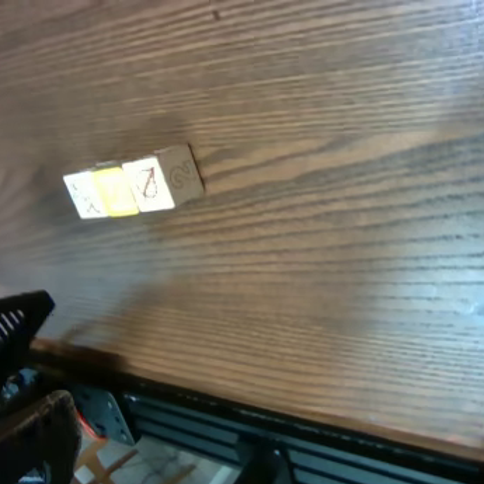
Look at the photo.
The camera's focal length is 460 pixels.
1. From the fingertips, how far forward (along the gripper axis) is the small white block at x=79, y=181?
~21.0 centimetres
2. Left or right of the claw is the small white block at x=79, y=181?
left
